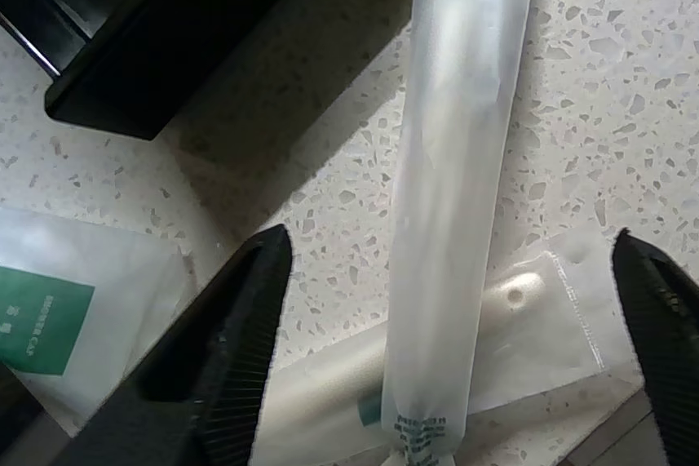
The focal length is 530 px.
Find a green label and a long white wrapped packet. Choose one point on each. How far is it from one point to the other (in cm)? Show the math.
Green label: at (21, 320), depth ≈ 15.4 cm
Long white wrapped packet: at (451, 177), depth ≈ 14.3 cm
Offset in the image plane ≈ 13.0 cm
Depth offset = 15.4 - 14.3 = 1.1 cm
Total distance = √(offset in the image plane² + depth offset²) = √(13.0² + 1.1²) = 13.0 cm
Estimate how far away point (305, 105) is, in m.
0.174
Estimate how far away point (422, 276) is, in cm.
14.7
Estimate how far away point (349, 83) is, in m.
0.171
